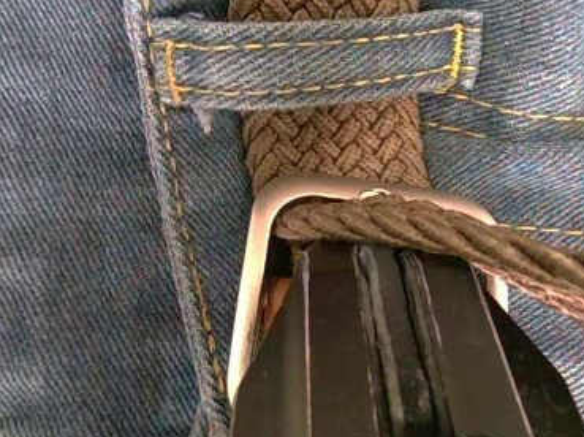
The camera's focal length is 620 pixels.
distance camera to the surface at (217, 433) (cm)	9.3
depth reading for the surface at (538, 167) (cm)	10.5
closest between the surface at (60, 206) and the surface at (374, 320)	surface at (374, 320)
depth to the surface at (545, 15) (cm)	10.0
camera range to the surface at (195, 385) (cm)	10.0
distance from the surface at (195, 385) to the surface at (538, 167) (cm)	6.8
